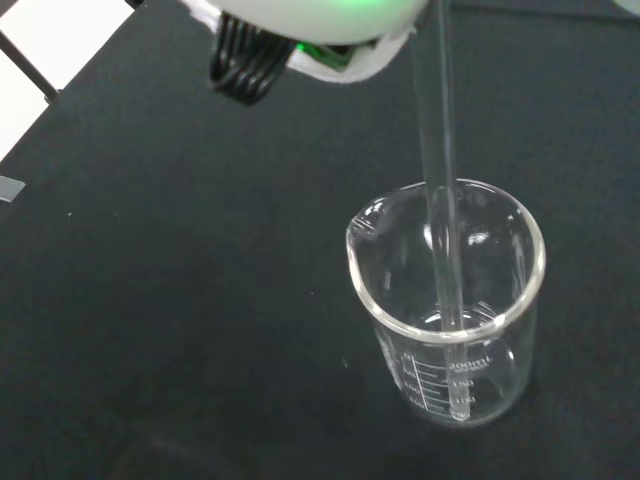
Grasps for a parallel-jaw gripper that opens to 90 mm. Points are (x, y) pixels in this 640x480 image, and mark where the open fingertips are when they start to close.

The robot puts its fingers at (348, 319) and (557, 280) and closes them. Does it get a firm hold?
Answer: Yes

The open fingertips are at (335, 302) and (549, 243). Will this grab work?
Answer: Yes

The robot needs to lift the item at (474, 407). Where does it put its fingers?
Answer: [[335, 302], [568, 275]]

